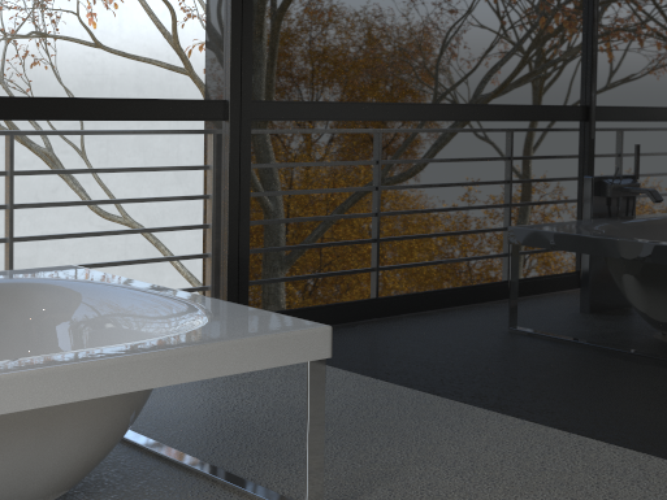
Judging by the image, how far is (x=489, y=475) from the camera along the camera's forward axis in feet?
11.3

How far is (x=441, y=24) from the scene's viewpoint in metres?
4.19

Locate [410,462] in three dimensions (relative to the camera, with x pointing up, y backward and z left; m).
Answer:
(-0.64, -3.54, -0.23)

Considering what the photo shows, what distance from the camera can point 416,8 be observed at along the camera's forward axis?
427cm

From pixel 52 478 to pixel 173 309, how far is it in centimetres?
60

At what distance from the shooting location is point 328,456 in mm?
3575

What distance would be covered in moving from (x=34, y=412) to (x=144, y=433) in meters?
1.09

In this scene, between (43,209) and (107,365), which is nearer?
(107,365)

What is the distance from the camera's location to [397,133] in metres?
4.39

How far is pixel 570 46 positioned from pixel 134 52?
3574 millimetres

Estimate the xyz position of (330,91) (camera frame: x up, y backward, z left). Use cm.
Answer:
(64, -465, 1)

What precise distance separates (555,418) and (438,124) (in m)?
1.12

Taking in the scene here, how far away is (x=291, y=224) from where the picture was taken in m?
4.89

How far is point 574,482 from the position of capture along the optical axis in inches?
134

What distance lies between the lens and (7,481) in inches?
108

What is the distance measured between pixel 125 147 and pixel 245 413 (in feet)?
9.93

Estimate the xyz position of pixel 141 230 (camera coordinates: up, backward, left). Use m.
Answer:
(0.15, -8.58, 1.44)

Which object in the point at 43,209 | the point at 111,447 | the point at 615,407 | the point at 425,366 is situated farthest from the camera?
the point at 43,209

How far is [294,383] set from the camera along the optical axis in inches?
176

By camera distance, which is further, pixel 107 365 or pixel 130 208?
pixel 130 208

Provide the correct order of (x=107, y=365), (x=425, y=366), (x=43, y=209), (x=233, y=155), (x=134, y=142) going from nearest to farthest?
(x=107, y=365) < (x=425, y=366) < (x=233, y=155) < (x=43, y=209) < (x=134, y=142)

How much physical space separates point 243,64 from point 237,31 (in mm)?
146

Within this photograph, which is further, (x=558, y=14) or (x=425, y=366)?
(x=425, y=366)
